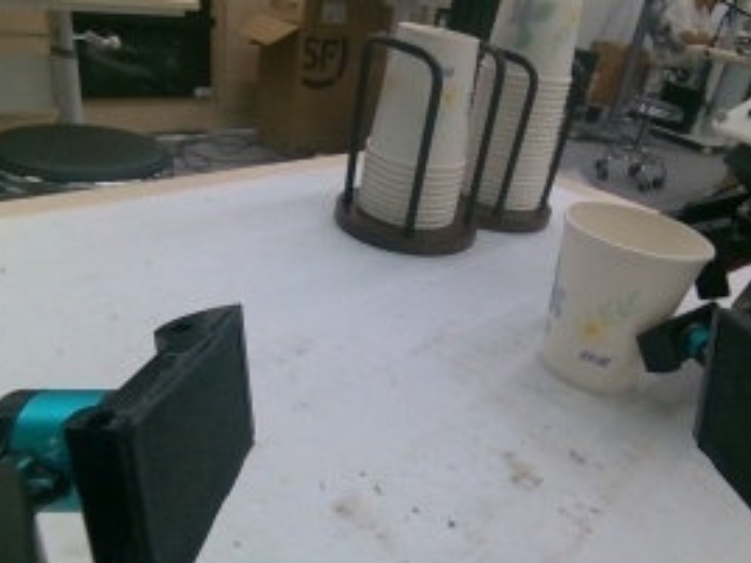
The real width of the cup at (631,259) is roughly 0.056m.
